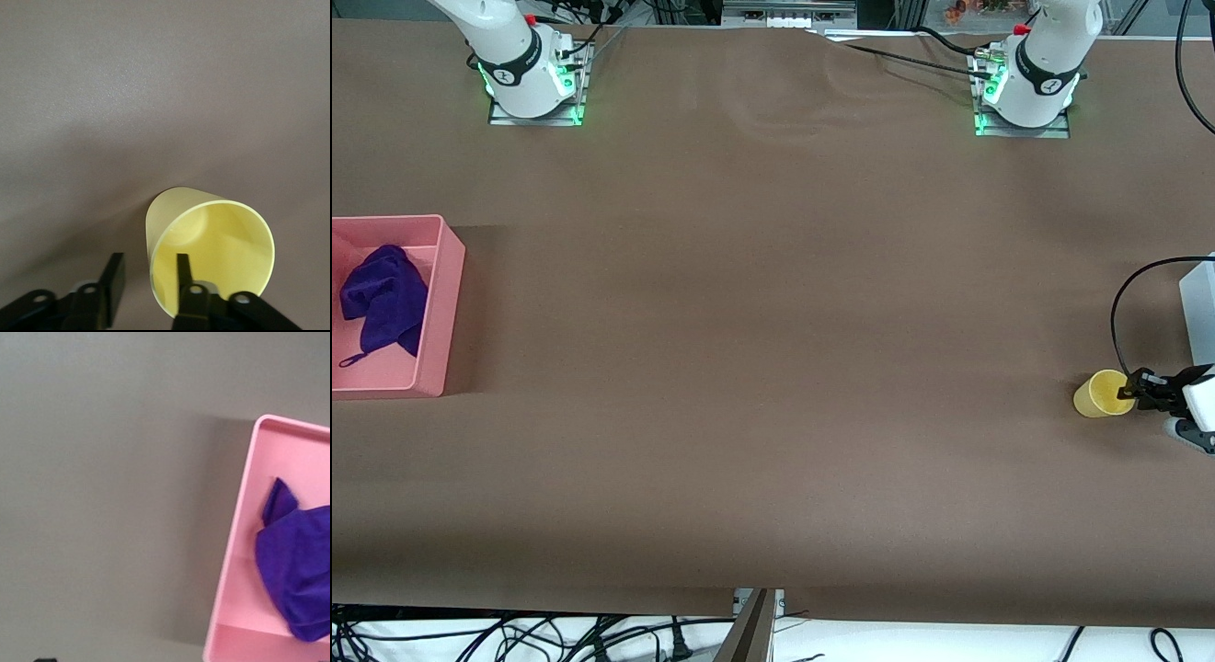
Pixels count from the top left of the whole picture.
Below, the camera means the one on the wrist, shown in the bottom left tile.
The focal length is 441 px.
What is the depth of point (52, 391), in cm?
56.6
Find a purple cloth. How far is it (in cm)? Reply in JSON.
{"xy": [310, 561], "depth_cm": 60.9}
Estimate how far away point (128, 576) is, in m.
0.630
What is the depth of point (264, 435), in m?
0.587
